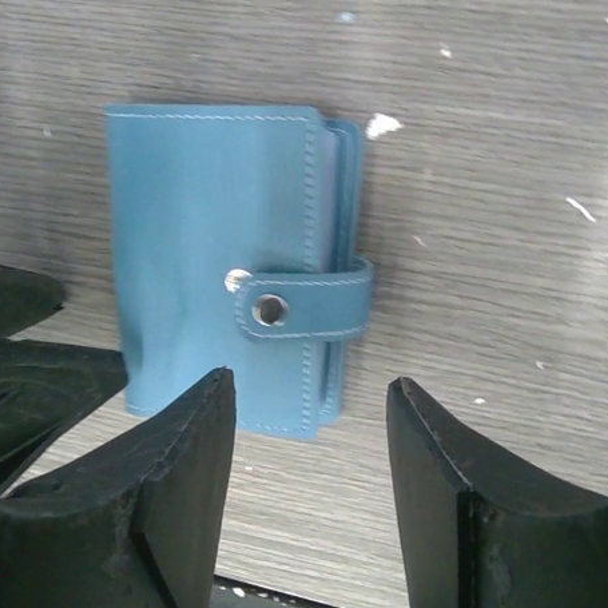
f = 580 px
What does the card holder at pixel (241,277) measure across? -> 3.3 inches
Estimate, in the real 3D scene, the distance from the strap at pixel (308,306) to the card holder at pixel (241,277). -> 0.9 inches
